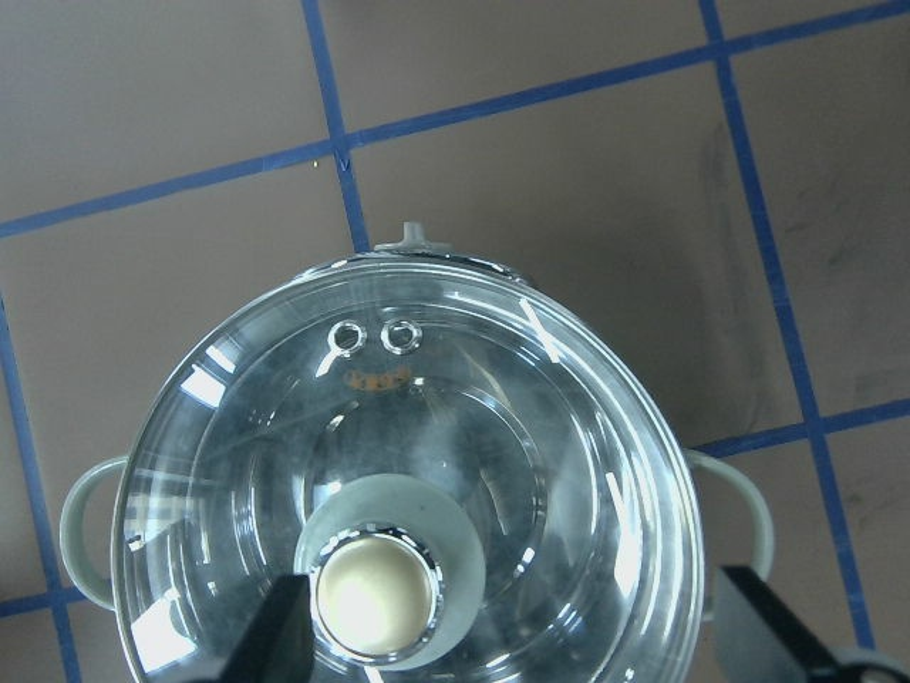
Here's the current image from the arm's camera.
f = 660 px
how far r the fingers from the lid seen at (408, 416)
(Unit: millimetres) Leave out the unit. 182
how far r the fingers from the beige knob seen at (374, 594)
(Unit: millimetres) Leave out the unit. 65
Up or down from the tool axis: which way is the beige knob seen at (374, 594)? down
